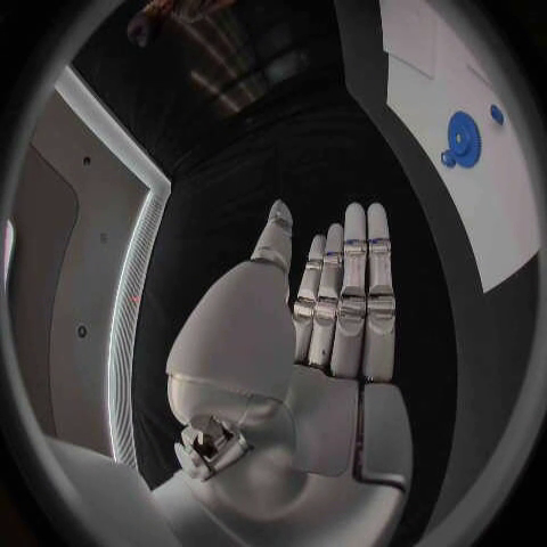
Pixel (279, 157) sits 84.6 cm from the camera.
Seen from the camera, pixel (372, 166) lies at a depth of 61.3 cm.
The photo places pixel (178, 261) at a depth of 96.3 cm.
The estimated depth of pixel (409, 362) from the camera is 36.0 cm.
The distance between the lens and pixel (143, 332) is 97.9 cm.
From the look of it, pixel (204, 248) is 88.3 cm from the camera.
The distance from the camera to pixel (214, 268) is 81.2 cm.
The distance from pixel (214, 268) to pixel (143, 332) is 87.6 cm.
